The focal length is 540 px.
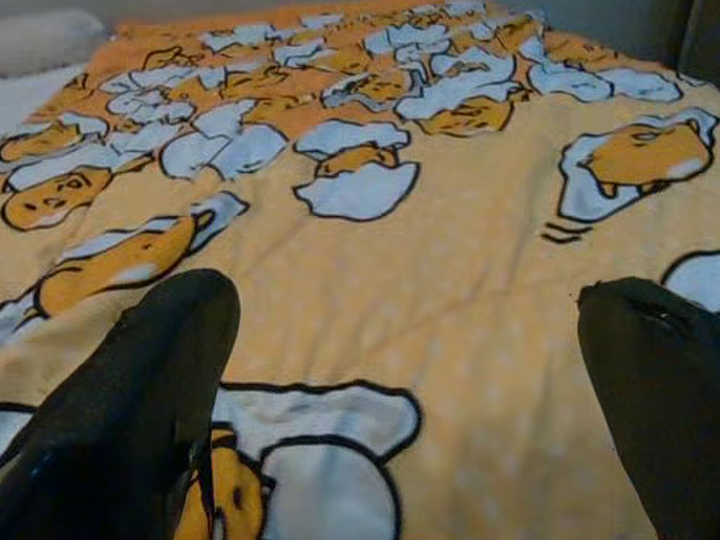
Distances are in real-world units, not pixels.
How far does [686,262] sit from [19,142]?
2.760 feet

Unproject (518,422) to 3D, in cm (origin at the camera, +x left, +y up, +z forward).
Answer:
(-9.6, -9.3, 33.0)

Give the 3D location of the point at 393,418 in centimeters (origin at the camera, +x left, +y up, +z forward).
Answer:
(-2.1, -9.2, 33.3)

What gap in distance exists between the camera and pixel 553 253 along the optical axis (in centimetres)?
41.7

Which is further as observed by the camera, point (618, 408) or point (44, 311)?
point (44, 311)

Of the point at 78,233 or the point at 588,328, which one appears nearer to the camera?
the point at 588,328

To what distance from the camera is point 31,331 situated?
384mm

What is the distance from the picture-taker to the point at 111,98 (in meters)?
0.91

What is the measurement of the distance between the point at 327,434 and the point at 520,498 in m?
0.12

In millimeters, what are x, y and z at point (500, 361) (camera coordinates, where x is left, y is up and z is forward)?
(-91, -60, 351)

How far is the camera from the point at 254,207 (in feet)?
1.73

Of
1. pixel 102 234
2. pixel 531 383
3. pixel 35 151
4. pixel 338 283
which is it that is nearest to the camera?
pixel 531 383

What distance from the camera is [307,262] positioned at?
1.456 ft

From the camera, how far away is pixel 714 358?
0.07 meters

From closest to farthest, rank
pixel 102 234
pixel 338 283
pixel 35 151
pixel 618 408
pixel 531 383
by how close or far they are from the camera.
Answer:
pixel 618 408
pixel 531 383
pixel 338 283
pixel 102 234
pixel 35 151

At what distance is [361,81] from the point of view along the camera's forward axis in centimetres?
82.5

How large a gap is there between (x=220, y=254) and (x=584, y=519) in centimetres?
33.4

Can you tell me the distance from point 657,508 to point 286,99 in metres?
0.79

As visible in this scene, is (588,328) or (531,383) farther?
(531,383)

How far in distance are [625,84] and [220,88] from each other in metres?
0.61

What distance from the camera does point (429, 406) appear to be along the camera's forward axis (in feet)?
1.11

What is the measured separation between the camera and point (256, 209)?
52.4 centimetres
